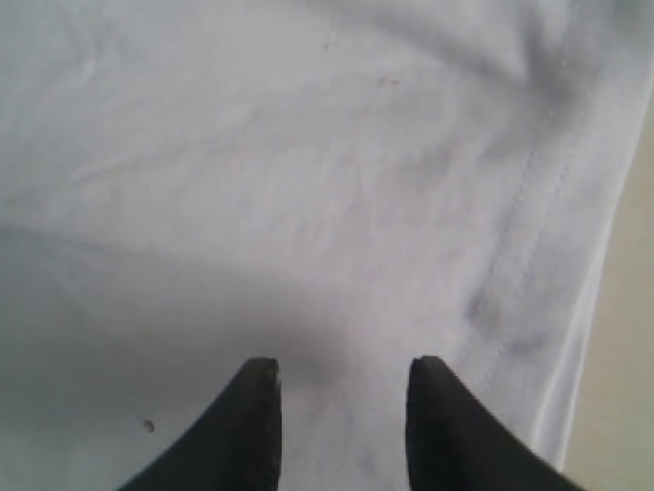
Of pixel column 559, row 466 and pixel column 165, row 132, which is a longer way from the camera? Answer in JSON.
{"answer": "pixel column 165, row 132"}
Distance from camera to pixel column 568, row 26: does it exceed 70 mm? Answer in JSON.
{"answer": true}
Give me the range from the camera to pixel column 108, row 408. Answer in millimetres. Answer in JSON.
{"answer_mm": 169}
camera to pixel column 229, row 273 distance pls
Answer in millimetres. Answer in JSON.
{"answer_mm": 166}
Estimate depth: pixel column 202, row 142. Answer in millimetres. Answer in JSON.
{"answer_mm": 170}
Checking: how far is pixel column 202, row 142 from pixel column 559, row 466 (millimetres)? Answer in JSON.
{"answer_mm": 124}
